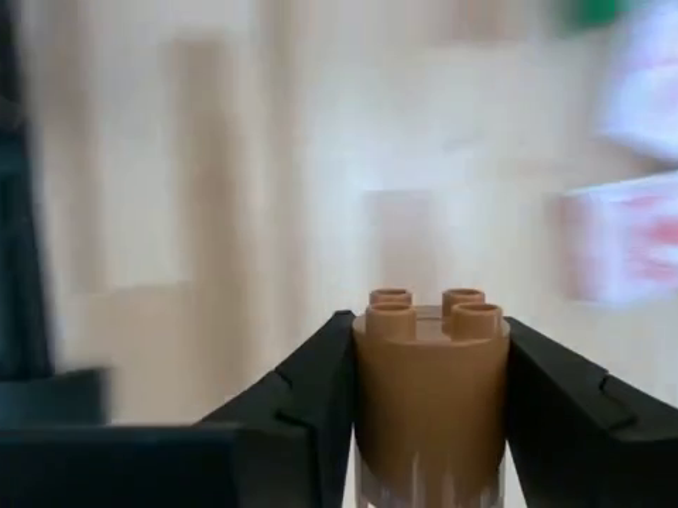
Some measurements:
**From this vantage point, how far off is the brown round block at x=434, y=388 (millimetres)? Answer in JSON.**
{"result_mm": 78}

**What distance is the spot at x=136, y=384 from the camera at (millimetres)? Answer in JSON.**
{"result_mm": 215}

**How far is the brown round block at x=434, y=388 to the spot at x=605, y=119 (millimetres)? Answer in JSON.**
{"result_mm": 232}

